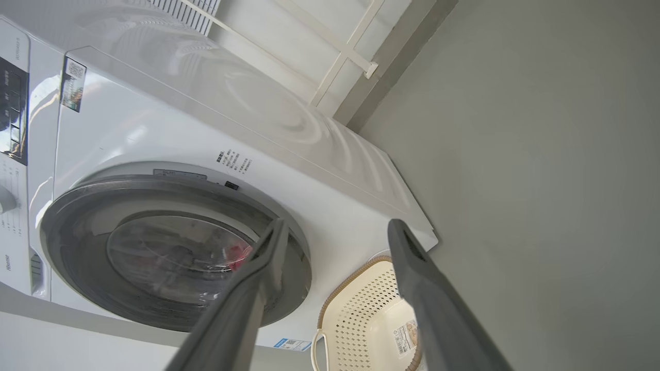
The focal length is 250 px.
**Any floor in view? Yes or no?**
yes

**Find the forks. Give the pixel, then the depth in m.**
not in frame

**how far away is the spot at pixel (340, 25) from the spot at pixel (324, 265)
Answer in m.**
approx. 0.994m

**Would you say the spot at pixel (323, 297) or the spot at pixel (150, 197) is farther from the camera?**
the spot at pixel (323, 297)

**From this vantage point, how far off is the basket (m)?**
approx. 0.645m

